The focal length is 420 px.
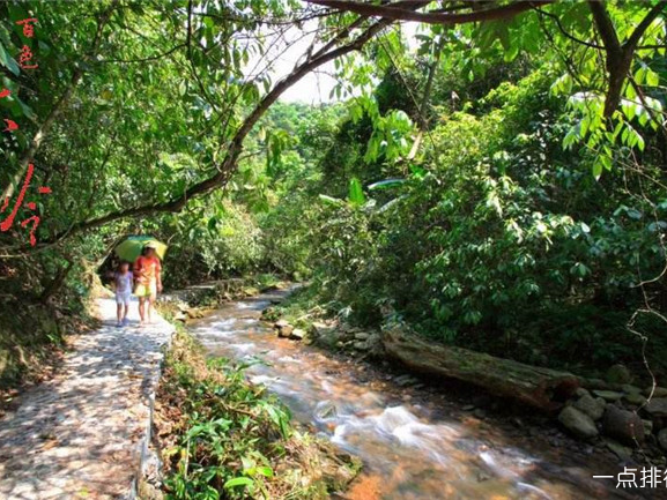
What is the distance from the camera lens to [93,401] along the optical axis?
13.2 feet

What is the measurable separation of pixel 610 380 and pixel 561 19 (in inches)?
239

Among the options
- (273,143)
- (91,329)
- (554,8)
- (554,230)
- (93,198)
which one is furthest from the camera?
(91,329)

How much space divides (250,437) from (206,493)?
3.03 feet

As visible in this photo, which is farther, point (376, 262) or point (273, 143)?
point (376, 262)

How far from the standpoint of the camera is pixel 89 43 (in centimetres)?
359

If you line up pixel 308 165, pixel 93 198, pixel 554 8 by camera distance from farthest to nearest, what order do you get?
1. pixel 308 165
2. pixel 93 198
3. pixel 554 8

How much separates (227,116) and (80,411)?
118 inches

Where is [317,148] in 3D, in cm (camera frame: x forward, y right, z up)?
(1563, -61, 379)

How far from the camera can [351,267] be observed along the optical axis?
37.6 feet

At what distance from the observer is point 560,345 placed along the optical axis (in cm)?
670

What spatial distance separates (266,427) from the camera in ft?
13.9

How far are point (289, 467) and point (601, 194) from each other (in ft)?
19.2

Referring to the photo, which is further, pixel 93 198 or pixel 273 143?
pixel 93 198

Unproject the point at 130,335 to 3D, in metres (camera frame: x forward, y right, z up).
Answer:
(6.82, -3.34, -1.40)

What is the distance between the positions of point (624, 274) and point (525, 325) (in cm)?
177

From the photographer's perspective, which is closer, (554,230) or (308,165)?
(554,230)

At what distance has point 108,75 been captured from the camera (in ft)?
12.7

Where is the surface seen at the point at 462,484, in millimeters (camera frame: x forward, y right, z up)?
(4534, 1384, -2514)

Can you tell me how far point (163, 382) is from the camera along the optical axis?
4.98m

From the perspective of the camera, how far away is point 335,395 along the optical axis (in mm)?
6854

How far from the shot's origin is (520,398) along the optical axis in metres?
5.85

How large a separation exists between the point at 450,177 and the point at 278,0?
5367mm
